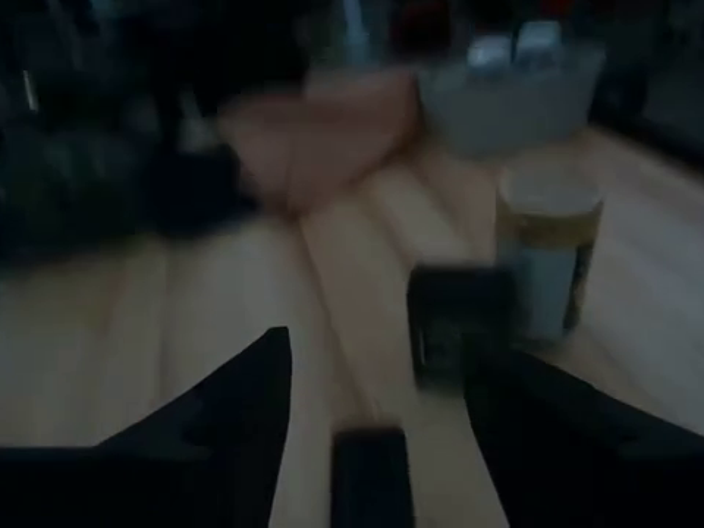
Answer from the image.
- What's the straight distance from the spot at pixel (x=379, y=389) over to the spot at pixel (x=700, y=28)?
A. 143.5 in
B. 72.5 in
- A
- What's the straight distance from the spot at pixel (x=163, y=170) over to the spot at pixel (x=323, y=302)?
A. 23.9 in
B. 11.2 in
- B
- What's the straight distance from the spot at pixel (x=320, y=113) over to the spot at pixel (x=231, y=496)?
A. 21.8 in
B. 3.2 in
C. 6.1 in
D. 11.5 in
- A
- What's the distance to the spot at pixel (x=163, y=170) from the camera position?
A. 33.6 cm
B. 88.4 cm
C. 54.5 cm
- C
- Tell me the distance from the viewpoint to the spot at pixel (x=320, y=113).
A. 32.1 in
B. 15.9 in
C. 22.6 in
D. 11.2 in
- C
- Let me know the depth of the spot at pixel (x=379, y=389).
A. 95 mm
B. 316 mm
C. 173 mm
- B
